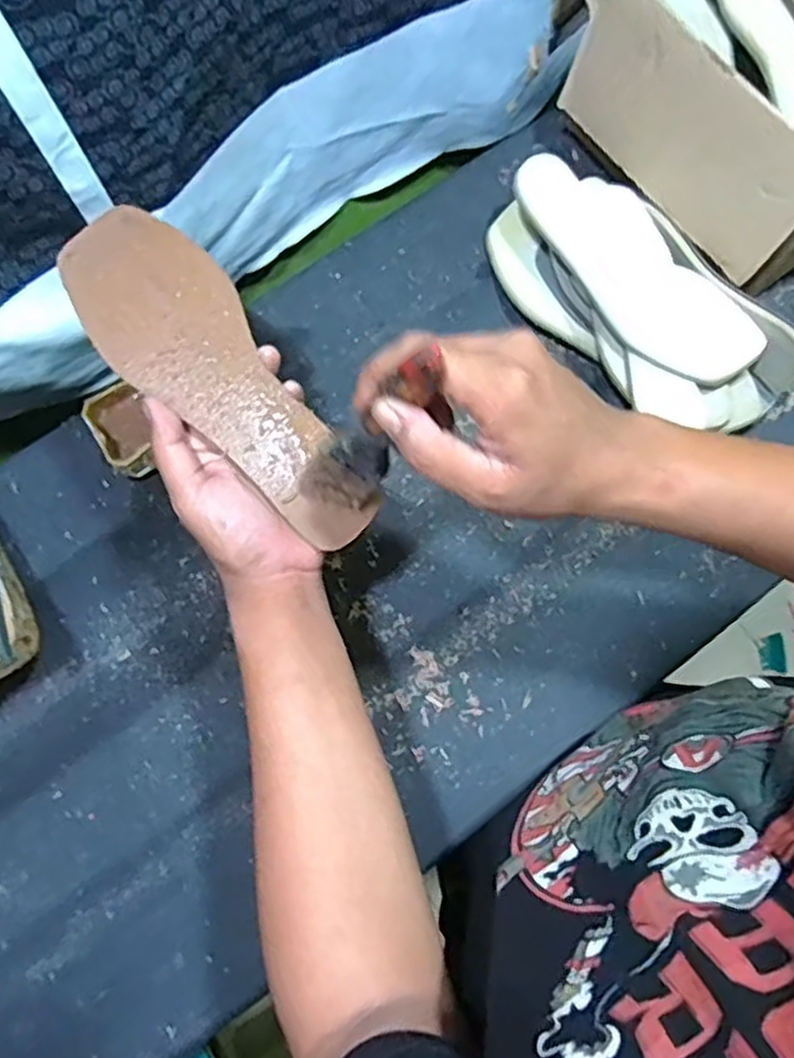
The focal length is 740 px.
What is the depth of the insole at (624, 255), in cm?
59.6
